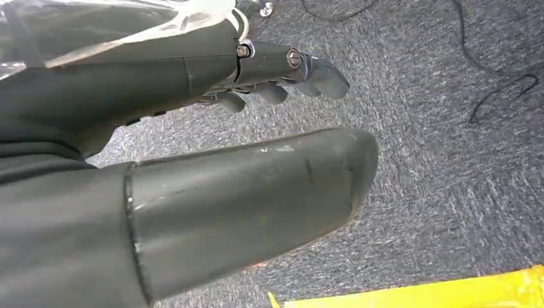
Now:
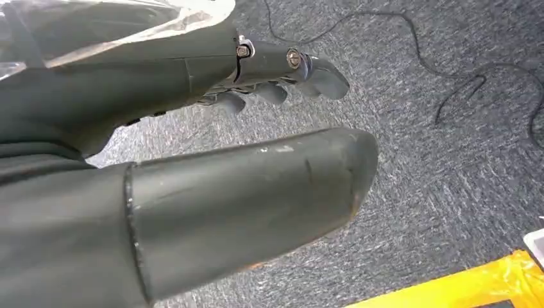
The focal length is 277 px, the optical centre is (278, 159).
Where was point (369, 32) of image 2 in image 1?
[410, 13]
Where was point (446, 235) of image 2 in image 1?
[462, 239]
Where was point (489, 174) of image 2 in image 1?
[520, 182]
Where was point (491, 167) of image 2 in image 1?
[524, 176]
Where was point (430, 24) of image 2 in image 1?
[482, 11]
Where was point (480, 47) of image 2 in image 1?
[536, 43]
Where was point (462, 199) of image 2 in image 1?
[486, 205]
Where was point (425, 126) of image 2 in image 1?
[458, 124]
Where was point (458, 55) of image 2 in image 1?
[508, 50]
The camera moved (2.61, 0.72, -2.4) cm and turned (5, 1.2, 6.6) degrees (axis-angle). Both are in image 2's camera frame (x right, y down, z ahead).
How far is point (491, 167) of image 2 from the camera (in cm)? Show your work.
Match in image 1: (524, 176)
Lens distortion: small
With the camera's turn undone = (524, 176) rotated by (-5, -1.2, -6.6) degrees = (517, 172)
Disparity in x = 517 - 491 = 26 px
Pixels from centre = 517 - 278 = 239 px
Depth = (focal length × move right - pixels from centre × move ahead) / disparity = (277 × 2.61 - 239 × (-2.4)) / 26 = (722.97 - (-573.6)) / 26 = 1296.57 / 26 = 49.9 cm
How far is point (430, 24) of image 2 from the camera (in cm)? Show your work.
Match in image 1: (482, 11)
Lens distortion: small
With the camera's turn undone = (482, 11) rotated by (-5, -1.2, -6.6) degrees = (449, 22)
Disparity in x = 449 - 430 = 19 px
Pixels from centre = 449 - 278 = 171 px
Depth = (focal length × move right - pixels from centre × move ahead) / disparity = (277 × 2.61 - 171 × (-2.4)) / 19 = (722.97 - (-410.4)) / 19 = 1133.37 / 19 = 59.7 cm
